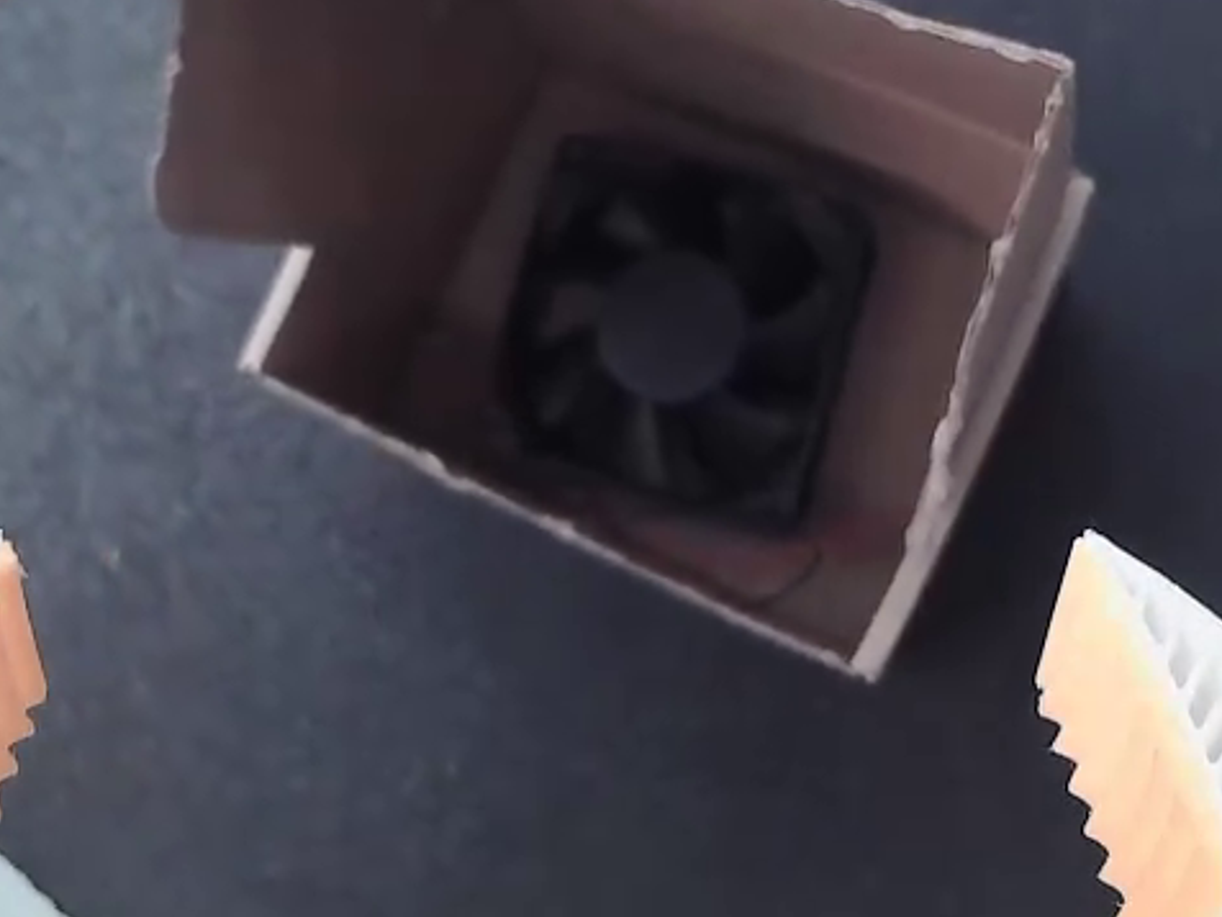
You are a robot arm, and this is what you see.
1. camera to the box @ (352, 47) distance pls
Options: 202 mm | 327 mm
327 mm
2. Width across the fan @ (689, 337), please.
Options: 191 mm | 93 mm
93 mm
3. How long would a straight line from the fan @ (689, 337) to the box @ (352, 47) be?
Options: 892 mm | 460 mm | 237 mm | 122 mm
122 mm
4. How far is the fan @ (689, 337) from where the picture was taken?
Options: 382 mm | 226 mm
382 mm
